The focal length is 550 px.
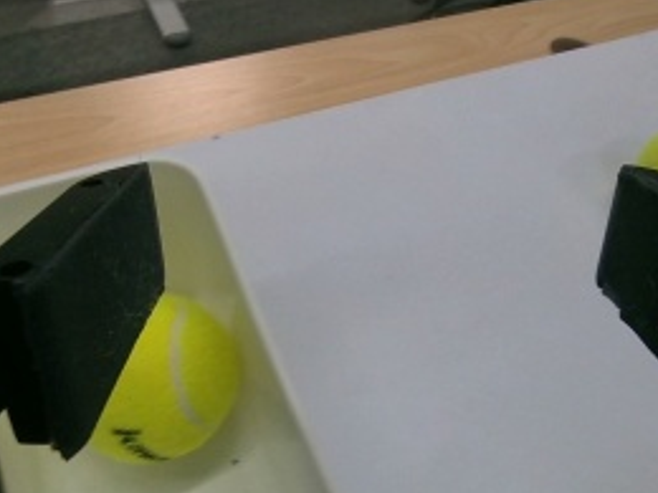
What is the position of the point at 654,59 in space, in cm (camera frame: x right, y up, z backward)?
(28.6, 16.5, -46.9)

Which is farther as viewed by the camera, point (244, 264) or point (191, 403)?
point (244, 264)

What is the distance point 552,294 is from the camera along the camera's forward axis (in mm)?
310

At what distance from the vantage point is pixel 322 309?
0.290 metres

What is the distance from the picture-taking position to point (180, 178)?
21.5 cm

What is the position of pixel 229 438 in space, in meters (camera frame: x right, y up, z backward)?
(-0.044, -0.085, -0.245)

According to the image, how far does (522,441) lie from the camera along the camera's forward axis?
0.258 m

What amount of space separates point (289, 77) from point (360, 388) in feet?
0.879

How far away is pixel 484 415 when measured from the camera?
0.263m

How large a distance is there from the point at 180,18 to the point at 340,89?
49.93 inches

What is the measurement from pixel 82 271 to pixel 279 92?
0.368 metres

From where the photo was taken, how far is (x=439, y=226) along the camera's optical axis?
0.332 metres

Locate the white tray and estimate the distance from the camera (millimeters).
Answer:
[246, 307], 185 millimeters

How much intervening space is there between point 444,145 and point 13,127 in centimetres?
29.2

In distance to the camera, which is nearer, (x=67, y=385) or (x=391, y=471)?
(x=67, y=385)

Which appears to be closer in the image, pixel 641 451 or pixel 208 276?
pixel 208 276

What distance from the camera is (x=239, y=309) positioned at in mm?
197

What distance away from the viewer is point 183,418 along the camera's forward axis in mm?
202
